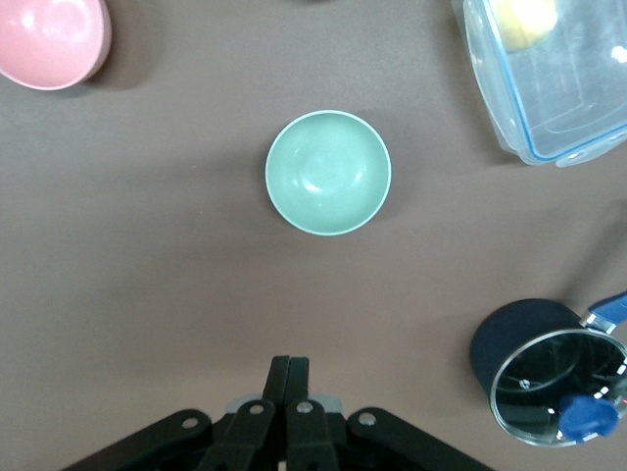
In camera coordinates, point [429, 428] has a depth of 0.586 m.
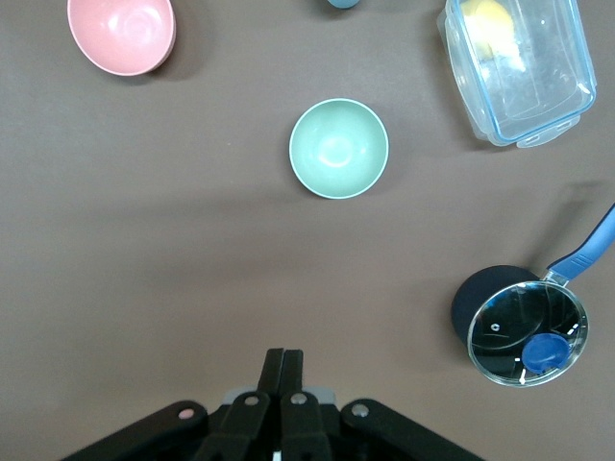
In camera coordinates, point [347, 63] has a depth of 0.529 m.
